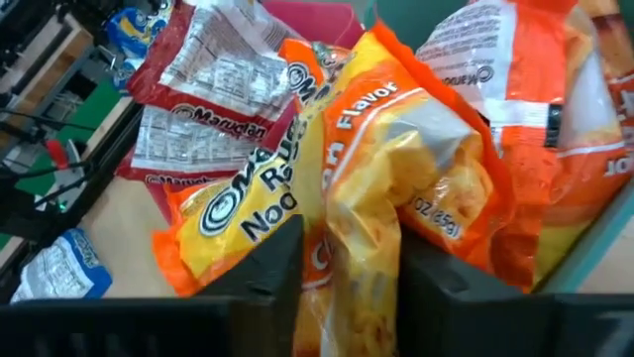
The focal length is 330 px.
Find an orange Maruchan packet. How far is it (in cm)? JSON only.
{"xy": [401, 137], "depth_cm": 7.9}
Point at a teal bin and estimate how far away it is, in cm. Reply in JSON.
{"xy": [410, 16], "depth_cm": 17.8}
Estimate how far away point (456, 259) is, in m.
0.074
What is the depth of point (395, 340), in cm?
8.5
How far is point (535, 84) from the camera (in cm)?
9.9
